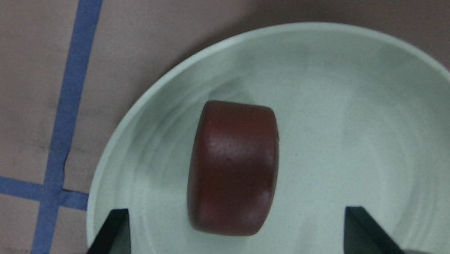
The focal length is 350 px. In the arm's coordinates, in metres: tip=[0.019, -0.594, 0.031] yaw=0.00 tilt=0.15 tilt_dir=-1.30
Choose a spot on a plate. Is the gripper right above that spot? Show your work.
Plate: pixel (359, 99)
Spot straight below the gripper: (234, 216)
Offset right in the picture ~ 0.066 m
Offset up in the picture ~ 0.046 m
Picture right, in the arm's axes = (cos(yaw), sin(yaw)) = (cos(0.00), sin(0.00)) = (1.000, 0.000)
Picture up, in the arm's axes = (-sin(yaw), cos(yaw)) = (0.000, 1.000)
Move = offset right * picture right + offset up * picture up = 0.066 * (1.000, 0.000) + 0.046 * (0.000, 1.000) = (0.066, 0.046) m
Goal = tip + move = (0.019, -0.594) + (0.066, 0.046) = (0.085, -0.548) m
Distance to move = sqrt(0.066**2 + 0.046**2) = 0.080 m
Lined up (within 0.02 m)? 0.080 >= 0.02, so no
